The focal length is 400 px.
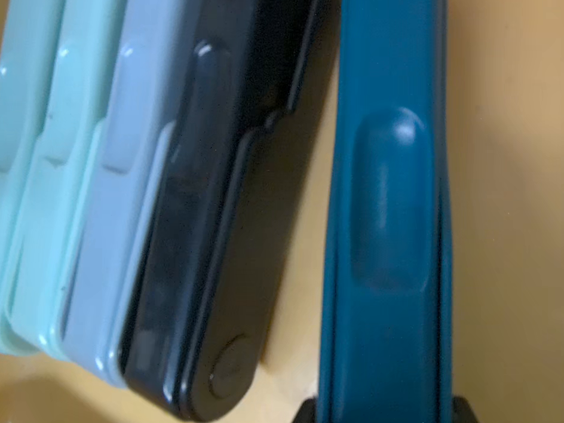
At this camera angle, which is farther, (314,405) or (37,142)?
(37,142)

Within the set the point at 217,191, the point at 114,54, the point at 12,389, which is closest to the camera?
the point at 217,191

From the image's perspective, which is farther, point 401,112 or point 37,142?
point 37,142

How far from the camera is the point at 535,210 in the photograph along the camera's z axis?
0.304ft

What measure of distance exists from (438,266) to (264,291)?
57 mm

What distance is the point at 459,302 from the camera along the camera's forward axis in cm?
10.5

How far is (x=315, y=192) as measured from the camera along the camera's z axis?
131 millimetres

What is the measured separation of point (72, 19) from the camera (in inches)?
5.71

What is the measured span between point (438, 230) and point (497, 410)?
0.056 metres

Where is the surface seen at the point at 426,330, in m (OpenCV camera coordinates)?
(0.030, 0.023, 0.079)

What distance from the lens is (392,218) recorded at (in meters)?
0.084

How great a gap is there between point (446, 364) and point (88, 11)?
5.53 inches

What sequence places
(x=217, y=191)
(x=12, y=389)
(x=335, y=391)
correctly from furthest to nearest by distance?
(x=12, y=389) > (x=217, y=191) > (x=335, y=391)

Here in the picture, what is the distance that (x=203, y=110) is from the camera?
0.368 feet

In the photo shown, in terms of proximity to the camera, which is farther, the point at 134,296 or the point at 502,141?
the point at 134,296

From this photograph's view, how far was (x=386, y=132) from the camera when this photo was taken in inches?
3.42

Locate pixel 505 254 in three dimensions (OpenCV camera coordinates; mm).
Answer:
(60, 11, 98)

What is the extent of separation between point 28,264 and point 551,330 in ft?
0.519

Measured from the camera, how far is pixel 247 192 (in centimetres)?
11.1

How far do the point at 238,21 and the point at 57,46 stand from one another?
2.92 inches

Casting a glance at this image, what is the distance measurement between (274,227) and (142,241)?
0.114ft

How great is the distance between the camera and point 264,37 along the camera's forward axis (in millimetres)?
108

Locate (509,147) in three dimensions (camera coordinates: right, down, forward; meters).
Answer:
(0.060, -0.016, 0.096)
